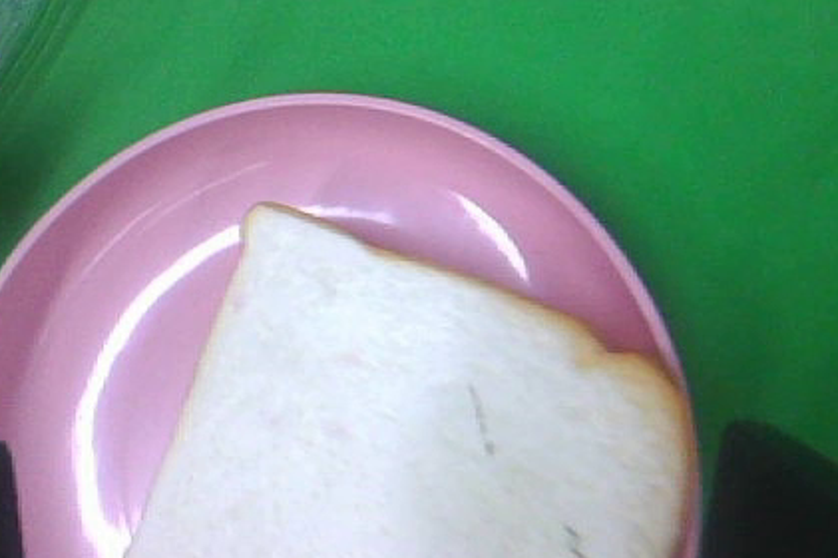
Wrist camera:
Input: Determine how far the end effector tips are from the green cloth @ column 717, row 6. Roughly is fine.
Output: Roughly 23 cm.
